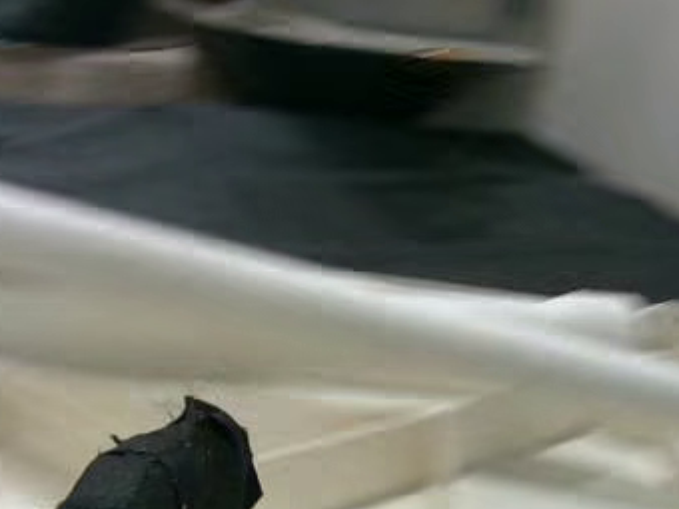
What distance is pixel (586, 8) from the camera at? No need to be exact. 872 millimetres
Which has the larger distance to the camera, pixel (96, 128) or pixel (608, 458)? Pixel (96, 128)
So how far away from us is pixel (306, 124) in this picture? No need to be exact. 842 millimetres
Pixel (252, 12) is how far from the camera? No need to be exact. 920 millimetres
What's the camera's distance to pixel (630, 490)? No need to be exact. 288 millimetres
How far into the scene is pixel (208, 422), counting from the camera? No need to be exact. 93 millimetres
